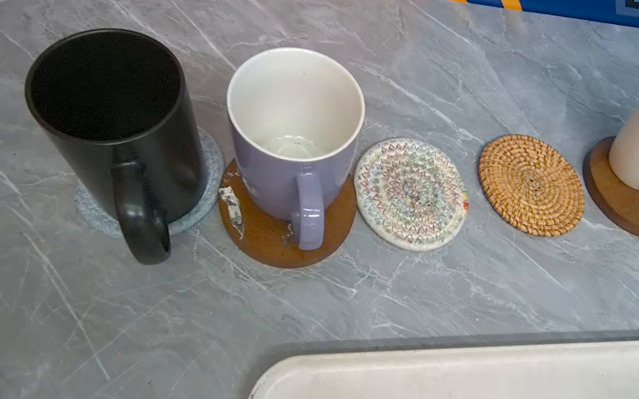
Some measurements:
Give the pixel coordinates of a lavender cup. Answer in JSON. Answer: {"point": [295, 134]}
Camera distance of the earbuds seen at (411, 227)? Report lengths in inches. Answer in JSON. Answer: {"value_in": null}
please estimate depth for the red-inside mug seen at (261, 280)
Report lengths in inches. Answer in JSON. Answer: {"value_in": null}
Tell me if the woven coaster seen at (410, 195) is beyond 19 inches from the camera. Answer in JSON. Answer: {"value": false}
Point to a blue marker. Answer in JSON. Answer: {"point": null}
